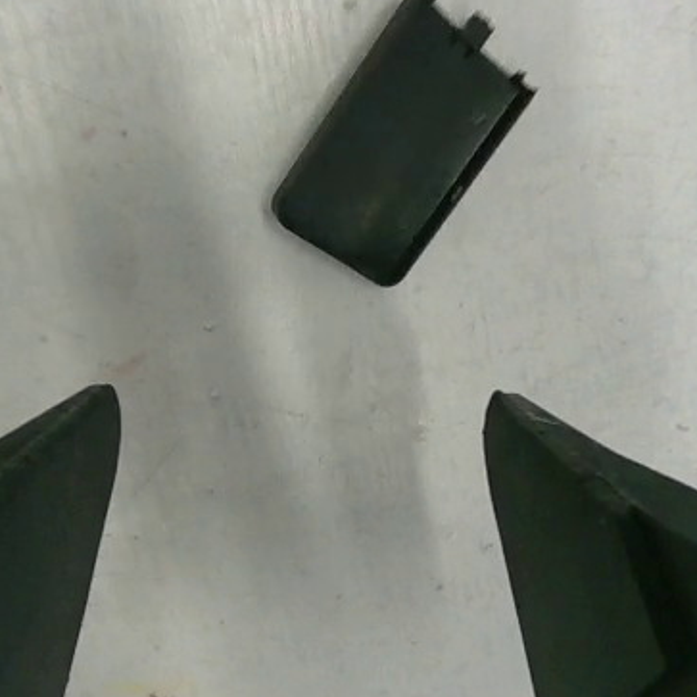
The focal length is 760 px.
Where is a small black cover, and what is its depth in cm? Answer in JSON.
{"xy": [427, 106], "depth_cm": 16.7}
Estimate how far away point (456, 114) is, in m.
0.168
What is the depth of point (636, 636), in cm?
8.2
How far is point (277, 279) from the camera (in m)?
0.177
